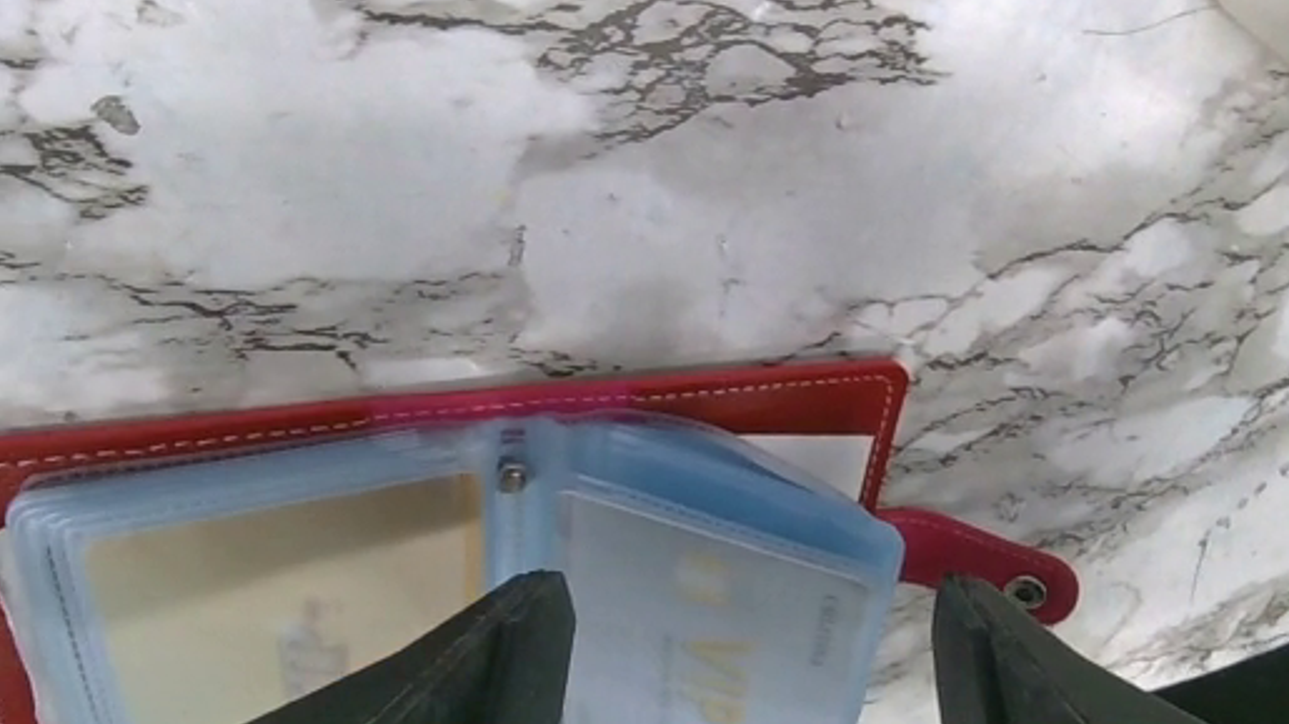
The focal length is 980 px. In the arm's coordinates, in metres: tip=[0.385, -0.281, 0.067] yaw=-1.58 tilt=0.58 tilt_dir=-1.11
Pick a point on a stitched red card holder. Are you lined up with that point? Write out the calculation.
Stitched red card holder: pixel (611, 394)
Going straight down, the gripper lands at: (693, 528)
Error right in the image ~ -0.003 m
Error up in the image ~ 0.013 m
Image right, in the arm's axes = (cos(yaw), sin(yaw)) = (cos(-1.58), sin(-1.58)) = (-0.009, -1.000)
Image up, in the arm's axes = (-sin(yaw), cos(yaw)) = (1.000, -0.009)
Move = error right * image right + error up * image up = -0.003 * (-0.009, -1.000) + 0.013 * (1.000, -0.009) = (0.013, 0.003) m
New position = tip + move = (0.385, -0.281) + (0.013, 0.003) = (0.398, -0.278) m
Distance to move = sqrt(0.013**2 + 0.003**2) = 0.013 m
Lined up (within 0.02 m)? 0.013 < 0.02, so yes
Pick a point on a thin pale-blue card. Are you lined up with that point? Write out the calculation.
Thin pale-blue card: pixel (712, 662)
Going straight down, the gripper lands at: (693, 528)
Error right in the image ~ 0.000 m
Error up in the image ~ -0.030 m
Image right, in the arm's axes = (cos(yaw), sin(yaw)) = (cos(-1.58), sin(-1.58)) = (-0.009, -1.000)
Image up, in the arm's axes = (-sin(yaw), cos(yaw)) = (1.000, -0.009)
Move = error right * image right + error up * image up = 0.000 * (-0.009, -1.000) + (-0.030) * (1.000, -0.009) = (-0.030, 0.000) m
New position = tip + move = (0.385, -0.281) + (-0.030, 0.000) = (0.355, -0.281) m
Distance to move = sqrt((-0.030)**2 + 0.000**2) = 0.030 m
Lined up (within 0.02 m)? 0.030 >= 0.02, so no
